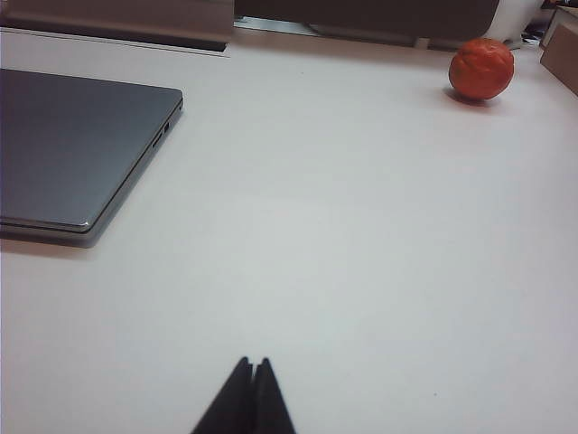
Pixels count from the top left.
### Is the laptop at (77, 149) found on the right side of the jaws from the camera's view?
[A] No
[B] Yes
A

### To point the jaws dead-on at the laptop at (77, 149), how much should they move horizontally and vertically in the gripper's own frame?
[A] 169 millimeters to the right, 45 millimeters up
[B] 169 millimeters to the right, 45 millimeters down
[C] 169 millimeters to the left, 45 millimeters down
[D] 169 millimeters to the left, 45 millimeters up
C

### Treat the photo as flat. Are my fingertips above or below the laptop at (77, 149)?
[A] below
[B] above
A

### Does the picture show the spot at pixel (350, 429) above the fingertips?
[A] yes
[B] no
B

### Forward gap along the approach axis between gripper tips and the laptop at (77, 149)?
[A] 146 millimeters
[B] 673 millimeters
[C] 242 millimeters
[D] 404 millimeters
C

